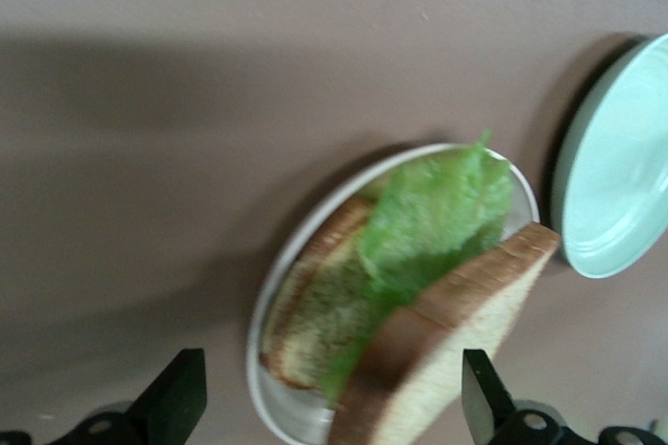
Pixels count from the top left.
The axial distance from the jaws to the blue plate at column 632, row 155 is 20.8 cm.
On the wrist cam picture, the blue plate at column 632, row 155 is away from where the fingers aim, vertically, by 7.6 cm up.
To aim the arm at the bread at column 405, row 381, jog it 2.6 cm to the right and 0.7 cm down.
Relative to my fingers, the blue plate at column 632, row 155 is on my right.
